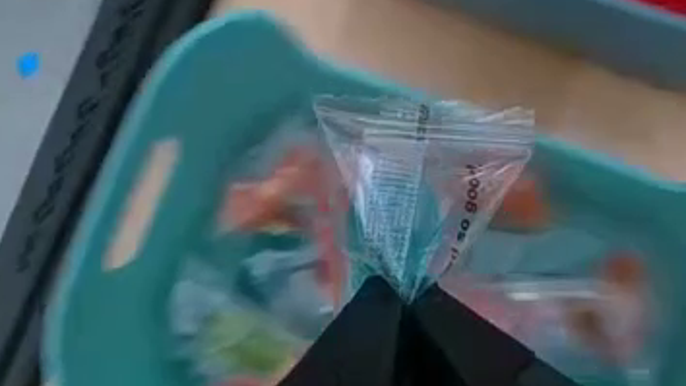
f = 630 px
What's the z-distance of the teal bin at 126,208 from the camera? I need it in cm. The depth is 20.2 cm.
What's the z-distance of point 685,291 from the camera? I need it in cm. The depth is 21.4 cm.
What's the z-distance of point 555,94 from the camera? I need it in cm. The depth is 25.1 cm.
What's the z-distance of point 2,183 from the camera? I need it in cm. The depth is 124.8 cm.
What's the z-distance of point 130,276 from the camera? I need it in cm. The depth is 21.1 cm.
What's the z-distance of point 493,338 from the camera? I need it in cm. The depth is 7.9 cm.
